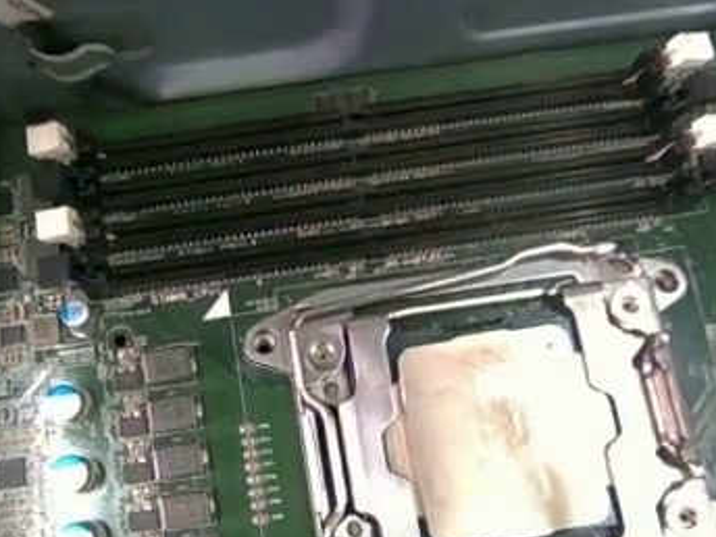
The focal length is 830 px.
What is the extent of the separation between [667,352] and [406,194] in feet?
0.222

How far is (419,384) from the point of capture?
0.179 metres

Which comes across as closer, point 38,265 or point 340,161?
point 38,265

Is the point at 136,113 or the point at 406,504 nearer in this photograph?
the point at 406,504

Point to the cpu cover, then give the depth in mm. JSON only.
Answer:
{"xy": [658, 398], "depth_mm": 185}

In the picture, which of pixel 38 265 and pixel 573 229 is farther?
pixel 573 229

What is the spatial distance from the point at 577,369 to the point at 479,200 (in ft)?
0.147

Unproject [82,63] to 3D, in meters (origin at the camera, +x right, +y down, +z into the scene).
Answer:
(-0.061, -0.045, 0.177)

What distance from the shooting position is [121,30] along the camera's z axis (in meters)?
0.176

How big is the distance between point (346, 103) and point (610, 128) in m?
0.063

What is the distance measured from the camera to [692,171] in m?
0.191

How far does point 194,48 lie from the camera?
0.621 feet

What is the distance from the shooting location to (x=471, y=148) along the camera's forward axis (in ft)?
0.654

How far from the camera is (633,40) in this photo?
211 millimetres

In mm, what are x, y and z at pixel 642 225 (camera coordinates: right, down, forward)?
(67, -10, 201)

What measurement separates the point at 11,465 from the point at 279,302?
6.9 cm

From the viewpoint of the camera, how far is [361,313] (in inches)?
7.33

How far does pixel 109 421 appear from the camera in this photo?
0.178m
